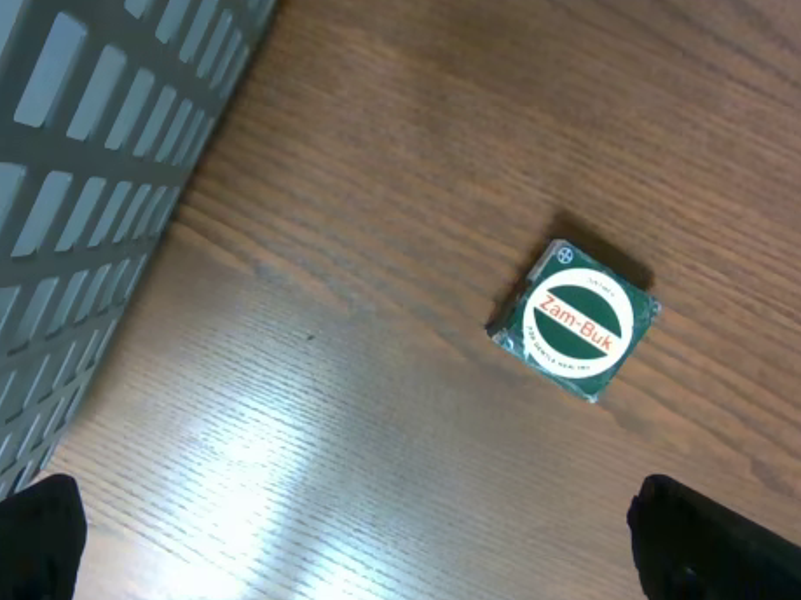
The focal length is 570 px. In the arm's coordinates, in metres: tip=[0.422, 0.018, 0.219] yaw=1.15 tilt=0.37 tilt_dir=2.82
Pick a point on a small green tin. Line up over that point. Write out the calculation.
Small green tin: at (578, 316)
Spot straight below the gripper: (365, 333)
Gap right in the image: about 0.109 m
Gap up in the image: about 0.014 m
Image right, in the arm's axes = (cos(yaw), sin(yaw)) = (cos(1.15), sin(1.15)) = (0.408, 0.913)
Image up, in the arm's axes = (-sin(yaw), cos(yaw)) = (-0.913, 0.408)
Move = gap right * image right + gap up * image up = 0.109 * (0.408, 0.913) + 0.014 * (-0.913, 0.408) = (0.032, 0.105) m
New position = tip + move = (0.422, 0.018) + (0.032, 0.105) = (0.454, 0.123) m
Length of the move = sqrt(0.032^2 + 0.105^2) = 0.110 m
Lined up before moving (within 0.02 m)? 0.110 >= 0.02, so no
